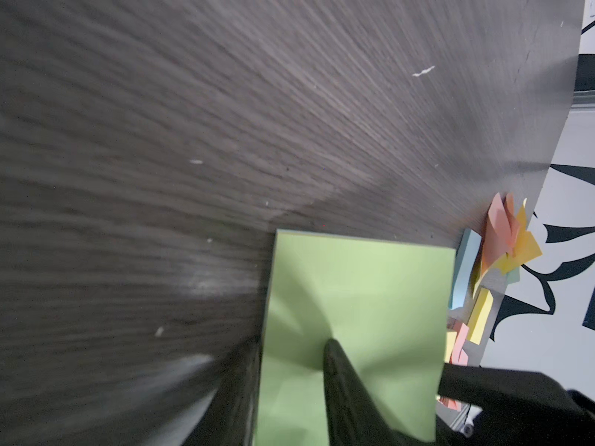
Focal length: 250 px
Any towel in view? No
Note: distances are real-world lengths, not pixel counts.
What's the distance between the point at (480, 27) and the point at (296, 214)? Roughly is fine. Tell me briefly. About 7 inches apart.
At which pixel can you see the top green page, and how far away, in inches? (358, 301), 4 inches
